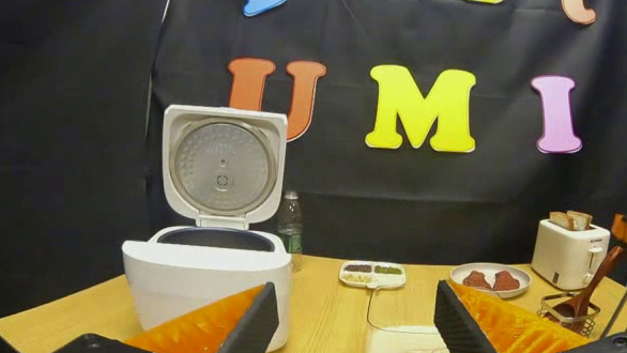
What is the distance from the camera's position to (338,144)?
3.290 feet

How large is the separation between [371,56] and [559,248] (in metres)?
0.800

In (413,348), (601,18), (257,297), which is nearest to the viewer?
(257,297)

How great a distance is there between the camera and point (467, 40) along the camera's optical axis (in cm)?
89.4

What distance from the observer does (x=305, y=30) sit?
993 mm

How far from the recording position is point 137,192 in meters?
1.027

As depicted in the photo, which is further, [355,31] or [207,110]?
[355,31]

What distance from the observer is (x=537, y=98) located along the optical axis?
33.75 inches

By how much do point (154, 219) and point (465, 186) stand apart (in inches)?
39.88

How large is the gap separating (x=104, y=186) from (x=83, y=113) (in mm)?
251

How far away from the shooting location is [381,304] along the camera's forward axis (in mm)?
619

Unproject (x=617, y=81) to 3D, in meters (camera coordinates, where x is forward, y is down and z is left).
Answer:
(0.727, -0.319, -0.962)

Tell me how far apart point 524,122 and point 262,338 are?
103.1 cm

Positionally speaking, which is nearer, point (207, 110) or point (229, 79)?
point (207, 110)

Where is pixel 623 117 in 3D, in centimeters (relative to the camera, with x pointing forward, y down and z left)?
(72.3, -18.1, -95.5)

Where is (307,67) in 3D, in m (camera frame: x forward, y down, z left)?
(1.006, -0.377, 0.026)

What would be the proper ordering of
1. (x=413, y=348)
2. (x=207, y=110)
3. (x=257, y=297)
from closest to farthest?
1. (x=257, y=297)
2. (x=413, y=348)
3. (x=207, y=110)

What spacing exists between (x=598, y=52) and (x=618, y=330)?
95.0cm

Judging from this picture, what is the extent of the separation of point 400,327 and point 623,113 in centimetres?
98.0

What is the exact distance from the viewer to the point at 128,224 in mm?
997

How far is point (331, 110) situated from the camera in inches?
39.43

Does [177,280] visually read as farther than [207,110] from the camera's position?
No

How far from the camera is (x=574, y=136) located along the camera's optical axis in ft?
2.675
